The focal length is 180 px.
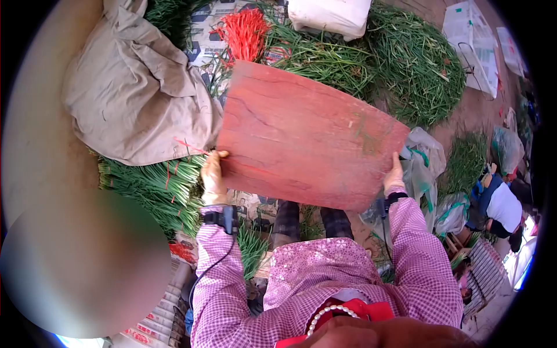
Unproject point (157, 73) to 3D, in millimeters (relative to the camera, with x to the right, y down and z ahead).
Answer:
(-524, -438, 600)

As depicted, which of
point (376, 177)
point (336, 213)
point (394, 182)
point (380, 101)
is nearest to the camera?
point (394, 182)

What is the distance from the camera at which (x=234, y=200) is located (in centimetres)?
106.8

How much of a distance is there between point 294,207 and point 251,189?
279 mm

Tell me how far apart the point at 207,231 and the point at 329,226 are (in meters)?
0.483

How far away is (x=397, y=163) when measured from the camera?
502mm

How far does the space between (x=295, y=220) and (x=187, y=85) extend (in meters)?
0.822

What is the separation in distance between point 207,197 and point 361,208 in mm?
572

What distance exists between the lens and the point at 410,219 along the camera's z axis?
1.083ft

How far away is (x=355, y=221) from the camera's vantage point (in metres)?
1.184

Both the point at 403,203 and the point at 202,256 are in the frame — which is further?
the point at 403,203

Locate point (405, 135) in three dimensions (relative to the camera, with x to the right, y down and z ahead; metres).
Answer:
(0.464, -0.121, 0.493)

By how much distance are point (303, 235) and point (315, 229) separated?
9.5 centimetres

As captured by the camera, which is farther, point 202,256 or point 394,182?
point 394,182

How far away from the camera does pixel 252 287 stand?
4.709ft

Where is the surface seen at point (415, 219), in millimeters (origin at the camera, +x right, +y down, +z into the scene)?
(364, 125, 332)

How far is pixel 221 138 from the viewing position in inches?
18.72

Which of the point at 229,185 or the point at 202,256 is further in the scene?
the point at 229,185

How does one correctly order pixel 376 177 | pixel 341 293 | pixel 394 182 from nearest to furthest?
pixel 341 293
pixel 394 182
pixel 376 177

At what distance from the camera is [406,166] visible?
745 millimetres

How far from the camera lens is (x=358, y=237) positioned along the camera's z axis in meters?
1.231

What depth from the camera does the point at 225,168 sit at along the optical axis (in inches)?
20.49

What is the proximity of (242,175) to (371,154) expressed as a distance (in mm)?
427
